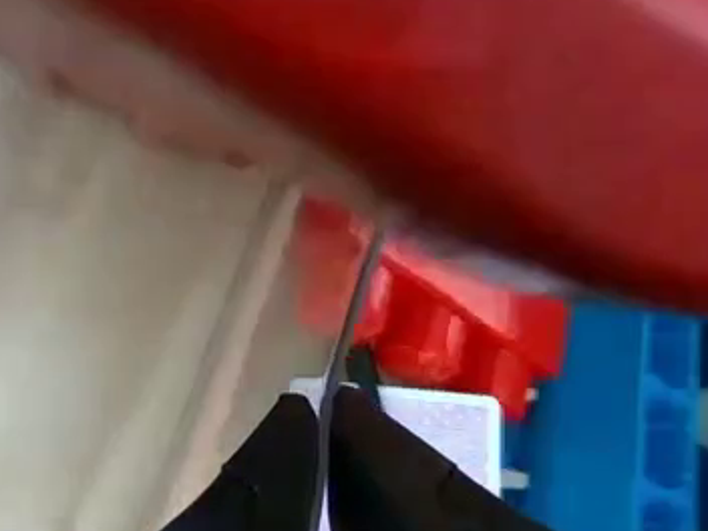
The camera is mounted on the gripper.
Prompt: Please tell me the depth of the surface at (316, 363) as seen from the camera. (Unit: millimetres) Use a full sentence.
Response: The surface at (316, 363) appears at a camera distance of 260 millimetres.

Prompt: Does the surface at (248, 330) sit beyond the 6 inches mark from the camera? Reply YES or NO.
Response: YES.

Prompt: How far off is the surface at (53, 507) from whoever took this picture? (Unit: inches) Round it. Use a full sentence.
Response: The distance from the camera to the surface at (53, 507) is 9 inches.

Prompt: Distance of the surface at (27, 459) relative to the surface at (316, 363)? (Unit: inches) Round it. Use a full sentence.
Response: From the surface at (316, 363) to the surface at (27, 459) it is 5 inches.

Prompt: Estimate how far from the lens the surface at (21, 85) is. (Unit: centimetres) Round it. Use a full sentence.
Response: The range from the camera to the surface at (21, 85) is 21 centimetres.

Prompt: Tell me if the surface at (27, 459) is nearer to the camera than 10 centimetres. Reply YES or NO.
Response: NO.

